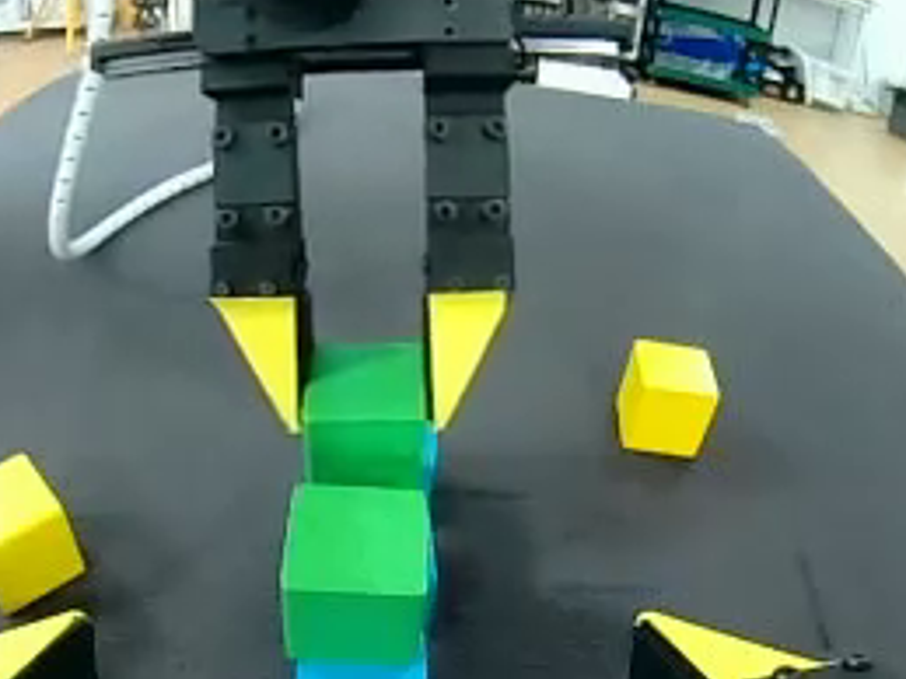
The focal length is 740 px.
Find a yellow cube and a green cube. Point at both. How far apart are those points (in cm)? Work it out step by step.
Yellow cube: at (5, 512), depth ≈ 18.5 cm
Green cube: at (355, 551), depth ≈ 15.1 cm
Offset across the image ≈ 10.0 cm
Depth offset = 18.5 - 15.1 = 3.4 cm
Distance = √(offset across the image² + depth offset²) = √(10.0² + 3.4²) = 10.6 cm
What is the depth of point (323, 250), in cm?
37.1
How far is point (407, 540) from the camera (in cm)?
15.5
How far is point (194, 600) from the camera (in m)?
0.204
